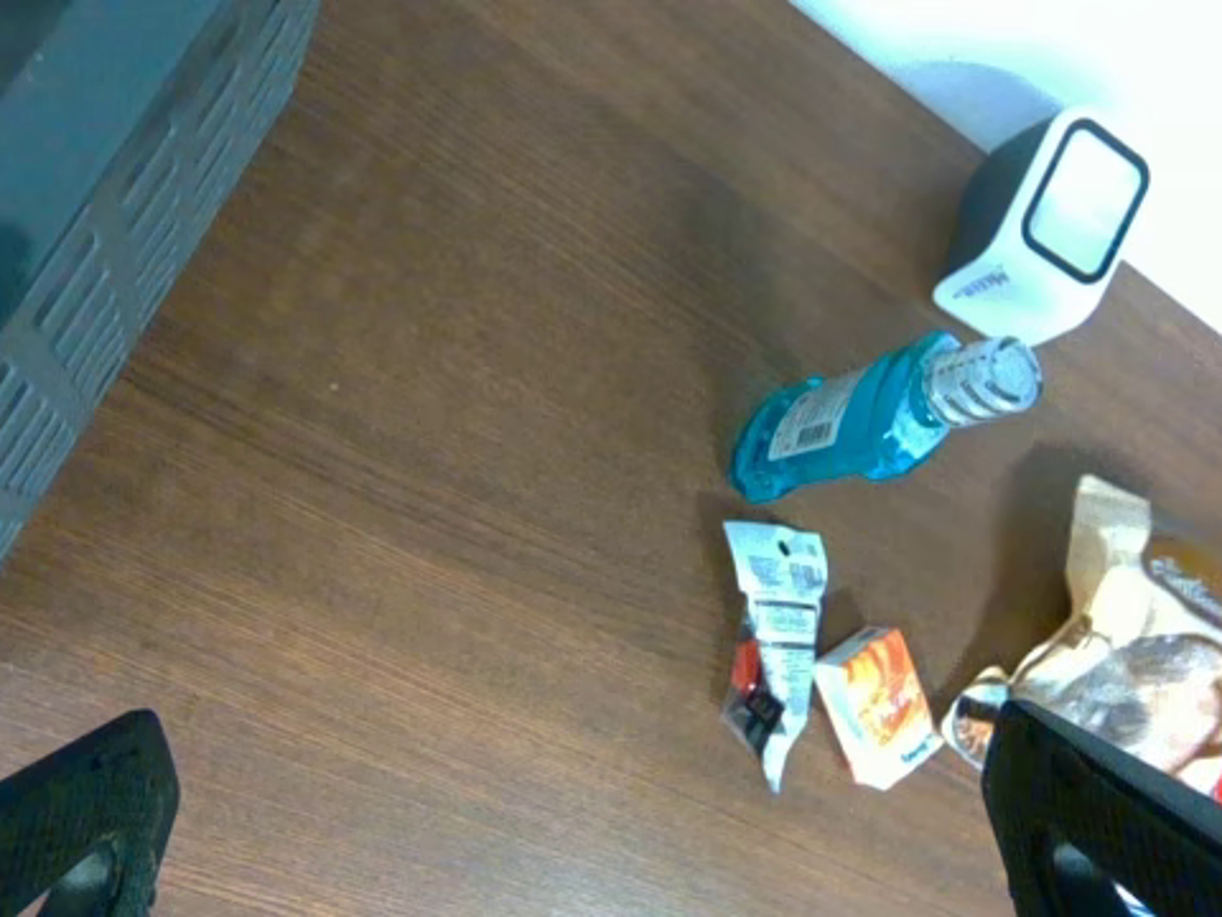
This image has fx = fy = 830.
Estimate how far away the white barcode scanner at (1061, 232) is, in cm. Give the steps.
Actual size ≈ 10.2 cm
Endpoints: (966, 194), (1119, 256)
Size in the image = √((1119 − 966)² + (256 − 194)²) = 165 px
Depth = focal length × actual size / size in the image = 830 × 10.2 / 165 = 51.3 cm
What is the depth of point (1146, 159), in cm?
51.0
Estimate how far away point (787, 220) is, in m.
0.513
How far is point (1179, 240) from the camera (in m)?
0.604
